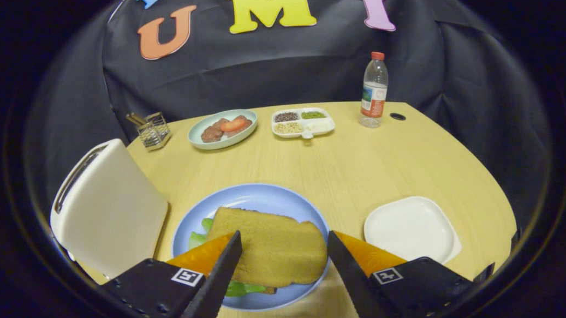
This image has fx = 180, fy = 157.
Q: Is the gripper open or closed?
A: The gripper is open, with its two fingers apart.
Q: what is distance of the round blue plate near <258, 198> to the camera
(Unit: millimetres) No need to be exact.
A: 258 millimeters.
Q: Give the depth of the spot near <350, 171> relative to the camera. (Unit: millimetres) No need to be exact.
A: 311 millimeters.
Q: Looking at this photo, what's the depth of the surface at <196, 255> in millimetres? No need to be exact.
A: 91 millimeters.
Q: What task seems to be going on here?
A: Making a sandwich
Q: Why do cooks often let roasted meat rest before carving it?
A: Resting helps the meat keep more of its juices when it is cut.
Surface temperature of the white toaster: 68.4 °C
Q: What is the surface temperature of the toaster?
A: The toaster's surface temperature is 68.4 °C.
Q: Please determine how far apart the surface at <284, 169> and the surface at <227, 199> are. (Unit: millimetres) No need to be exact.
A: 127 millimeters.
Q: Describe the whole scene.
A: A two-fingered gripper reaches over a blue plate holding a brown bread-like slice and something green on a pale wooden table. Around it are a white toaster, an empty white dish, a plate of reddish and brown food, a divided dish, a small wire basket and a plastic bottle. A dark cloth with colourful letters hangs behind the table.
